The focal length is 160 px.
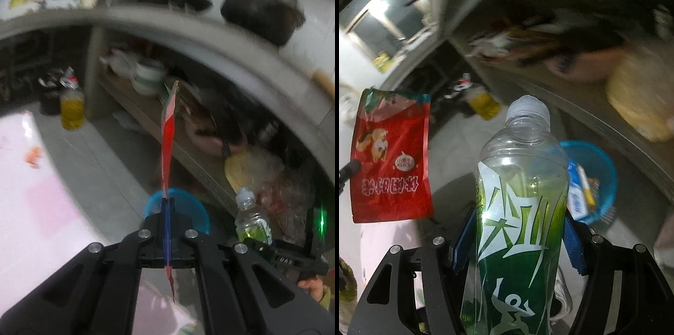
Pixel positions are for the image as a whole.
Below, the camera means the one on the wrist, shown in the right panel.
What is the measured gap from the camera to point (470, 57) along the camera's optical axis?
79.1cm

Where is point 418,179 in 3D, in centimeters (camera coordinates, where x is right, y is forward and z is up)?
(-13.1, 21.0, -1.6)

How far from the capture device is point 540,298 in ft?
0.212

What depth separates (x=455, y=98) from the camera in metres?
1.127

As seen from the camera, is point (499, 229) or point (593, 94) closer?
point (499, 229)

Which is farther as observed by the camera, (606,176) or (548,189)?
(606,176)

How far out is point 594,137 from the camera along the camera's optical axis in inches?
23.80

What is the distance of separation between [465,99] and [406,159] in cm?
97.5

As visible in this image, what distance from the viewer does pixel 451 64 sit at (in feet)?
3.858

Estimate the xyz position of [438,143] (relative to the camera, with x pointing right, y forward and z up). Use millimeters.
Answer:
(-671, 1437, 238)

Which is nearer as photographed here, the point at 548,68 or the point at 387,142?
the point at 387,142

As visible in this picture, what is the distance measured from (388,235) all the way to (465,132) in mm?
1071

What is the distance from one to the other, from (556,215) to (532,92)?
0.512 meters

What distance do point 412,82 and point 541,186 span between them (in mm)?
1587

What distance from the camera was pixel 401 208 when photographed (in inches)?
7.29

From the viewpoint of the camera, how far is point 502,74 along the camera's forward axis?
67.9cm

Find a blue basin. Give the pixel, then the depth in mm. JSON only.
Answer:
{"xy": [603, 180], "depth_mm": 406}

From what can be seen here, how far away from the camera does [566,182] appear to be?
0.301 feet

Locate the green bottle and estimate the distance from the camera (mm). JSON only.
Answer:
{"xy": [521, 219], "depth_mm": 78}
